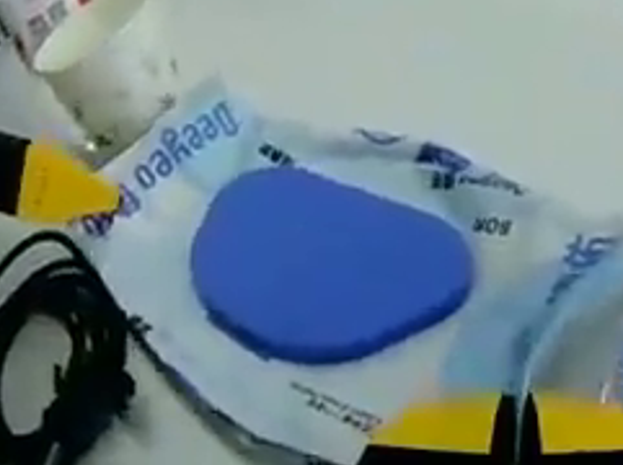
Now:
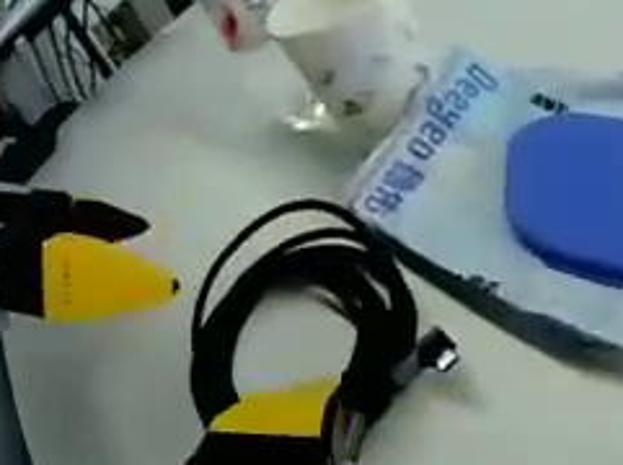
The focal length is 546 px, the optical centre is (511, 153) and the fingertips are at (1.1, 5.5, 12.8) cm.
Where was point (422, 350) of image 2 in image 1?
[124, 382]
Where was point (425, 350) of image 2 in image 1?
[125, 382]
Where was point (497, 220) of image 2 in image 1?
[185, 266]
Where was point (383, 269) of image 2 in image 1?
[105, 301]
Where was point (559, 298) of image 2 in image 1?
[197, 357]
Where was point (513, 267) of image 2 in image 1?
[176, 314]
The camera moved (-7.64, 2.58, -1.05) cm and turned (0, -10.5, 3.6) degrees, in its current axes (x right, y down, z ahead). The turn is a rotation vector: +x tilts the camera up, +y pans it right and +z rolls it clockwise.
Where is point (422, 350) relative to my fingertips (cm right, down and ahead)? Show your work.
Match in image 1: (124, 382)
Lens distortion: too large to triangulate
Estimated depth: about 17.1 cm
Right of the camera: about -3.0 cm
Down from the camera: about 6.5 cm
From the fingertips = (right, down, depth) - fingertips = (-3.0, 6.5, 17.1) - (1.1, 5.5, 12.8) = (-4.1, 1.0, 4.3) cm
Between the fingers? no
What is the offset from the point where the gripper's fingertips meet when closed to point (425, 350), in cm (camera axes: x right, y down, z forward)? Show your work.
Match in image 1: (125, 382)
Lens distortion: too large to triangulate
Estimated depth: about 17.0 cm
Right of the camera: about -2.8 cm
Down from the camera: about 6.5 cm
From the fingertips = (right, down, depth) - fingertips = (-2.8, 6.5, 17.0) - (1.1, 5.5, 12.8) = (-3.9, 1.0, 4.2) cm
Between the fingers? no
